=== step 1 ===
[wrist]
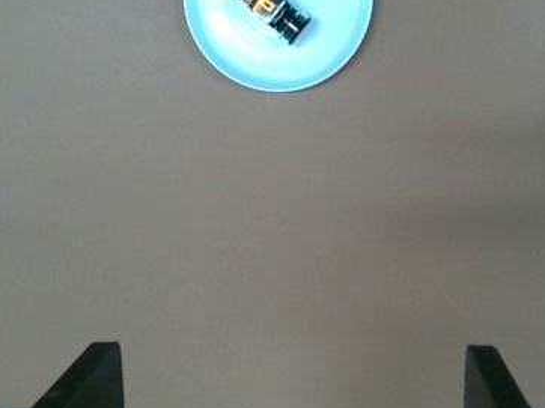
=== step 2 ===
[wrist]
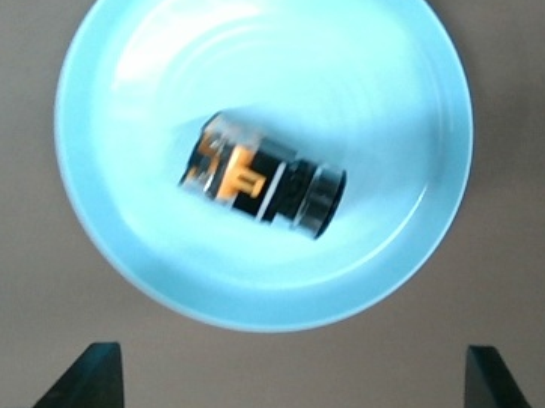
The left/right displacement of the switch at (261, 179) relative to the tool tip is 1.8 cm to the left.
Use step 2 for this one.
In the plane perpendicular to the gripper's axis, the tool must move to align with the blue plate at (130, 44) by 7.8 cm to the left and 10.3 cm up.
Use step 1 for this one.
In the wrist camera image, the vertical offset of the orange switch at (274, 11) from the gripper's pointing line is 16.5 cm up.
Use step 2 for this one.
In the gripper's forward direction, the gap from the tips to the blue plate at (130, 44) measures 10.2 cm.
